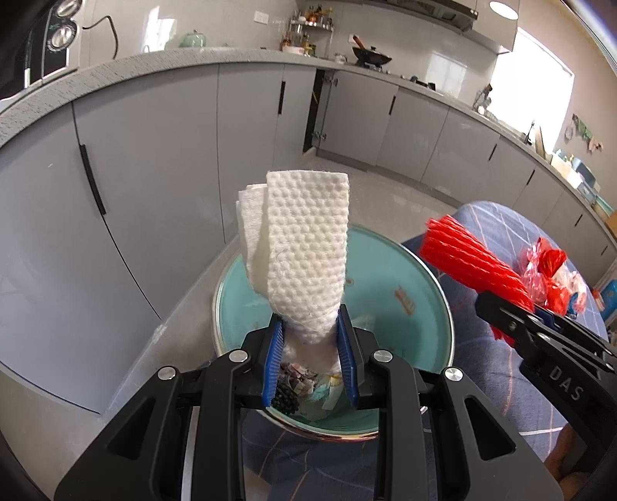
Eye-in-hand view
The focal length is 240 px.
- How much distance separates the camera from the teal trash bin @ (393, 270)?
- 26.9 centimetres.
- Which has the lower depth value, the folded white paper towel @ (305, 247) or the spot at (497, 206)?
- The folded white paper towel @ (305, 247).
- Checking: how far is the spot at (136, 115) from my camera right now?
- 30.5 centimetres.
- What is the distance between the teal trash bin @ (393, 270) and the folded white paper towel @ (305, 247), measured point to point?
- 20.0 centimetres.
